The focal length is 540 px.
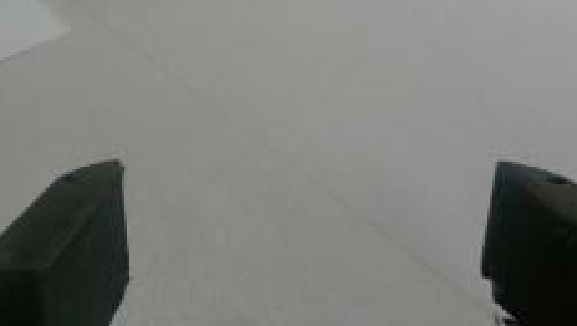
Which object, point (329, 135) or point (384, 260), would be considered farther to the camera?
point (329, 135)

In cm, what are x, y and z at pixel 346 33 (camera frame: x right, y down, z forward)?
(2.7, -6.1, 25.9)

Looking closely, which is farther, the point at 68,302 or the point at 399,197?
the point at 399,197

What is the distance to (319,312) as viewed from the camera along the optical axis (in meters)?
0.159

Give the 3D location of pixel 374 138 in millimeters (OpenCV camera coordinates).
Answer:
(33, -10, 212)

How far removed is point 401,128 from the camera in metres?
0.218

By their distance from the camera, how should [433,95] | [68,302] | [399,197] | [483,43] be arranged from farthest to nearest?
1. [483,43]
2. [433,95]
3. [399,197]
4. [68,302]

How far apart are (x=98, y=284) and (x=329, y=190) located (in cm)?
11.8

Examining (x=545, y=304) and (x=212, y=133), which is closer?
(x=545, y=304)

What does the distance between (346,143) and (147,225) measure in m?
0.081

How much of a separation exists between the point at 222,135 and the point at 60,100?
0.214 ft

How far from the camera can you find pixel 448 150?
0.698 ft

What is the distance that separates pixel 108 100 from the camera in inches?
8.23

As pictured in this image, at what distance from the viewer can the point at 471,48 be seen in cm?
26.3

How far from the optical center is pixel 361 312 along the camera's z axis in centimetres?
16.1

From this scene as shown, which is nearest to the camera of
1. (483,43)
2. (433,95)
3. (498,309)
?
(498,309)

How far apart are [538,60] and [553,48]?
0.65 inches

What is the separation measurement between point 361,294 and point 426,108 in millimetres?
96

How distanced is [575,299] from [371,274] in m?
0.094

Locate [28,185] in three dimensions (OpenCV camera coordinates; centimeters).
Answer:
(-8.7, 0.8, 17.7)

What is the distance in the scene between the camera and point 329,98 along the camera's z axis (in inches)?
8.87

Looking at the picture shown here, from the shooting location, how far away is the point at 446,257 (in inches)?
7.00

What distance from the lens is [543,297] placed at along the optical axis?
0.086 m
